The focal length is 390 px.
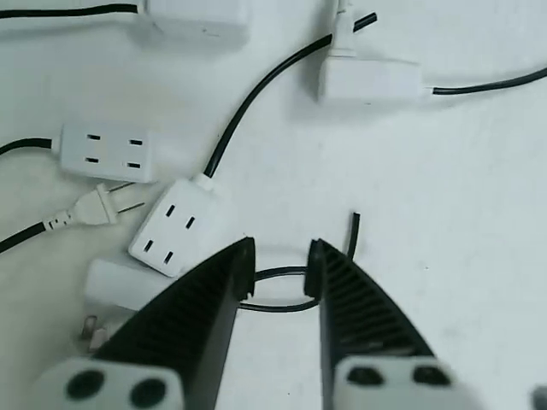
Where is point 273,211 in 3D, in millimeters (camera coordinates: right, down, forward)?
(2, 7, 225)

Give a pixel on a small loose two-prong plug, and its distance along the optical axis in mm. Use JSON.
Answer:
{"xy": [102, 206], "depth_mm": 209}

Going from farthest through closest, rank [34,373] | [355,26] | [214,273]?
[34,373] → [355,26] → [214,273]

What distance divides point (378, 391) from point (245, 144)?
16.7 centimetres

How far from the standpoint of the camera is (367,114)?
0.715 feet

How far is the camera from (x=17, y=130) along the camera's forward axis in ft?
0.728

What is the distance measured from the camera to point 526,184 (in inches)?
8.69

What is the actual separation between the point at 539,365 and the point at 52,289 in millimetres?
294

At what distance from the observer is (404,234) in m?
0.225

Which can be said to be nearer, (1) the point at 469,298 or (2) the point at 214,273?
(2) the point at 214,273

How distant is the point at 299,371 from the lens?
0.770 ft

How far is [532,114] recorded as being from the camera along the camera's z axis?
0.217 meters

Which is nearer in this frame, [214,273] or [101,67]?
[214,273]

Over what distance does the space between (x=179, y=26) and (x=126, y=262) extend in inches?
4.97

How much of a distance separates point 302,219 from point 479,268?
0.106 meters

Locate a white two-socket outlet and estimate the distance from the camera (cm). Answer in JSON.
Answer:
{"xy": [176, 224], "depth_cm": 20.5}

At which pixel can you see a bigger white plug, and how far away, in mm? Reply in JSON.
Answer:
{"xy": [120, 286], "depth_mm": 210}

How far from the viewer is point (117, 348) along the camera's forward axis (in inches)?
3.27

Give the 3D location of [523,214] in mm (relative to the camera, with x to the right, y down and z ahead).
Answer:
(145, 9, 223)

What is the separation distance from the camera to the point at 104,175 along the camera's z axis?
201mm

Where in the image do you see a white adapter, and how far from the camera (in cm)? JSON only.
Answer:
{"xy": [372, 81], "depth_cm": 18.9}
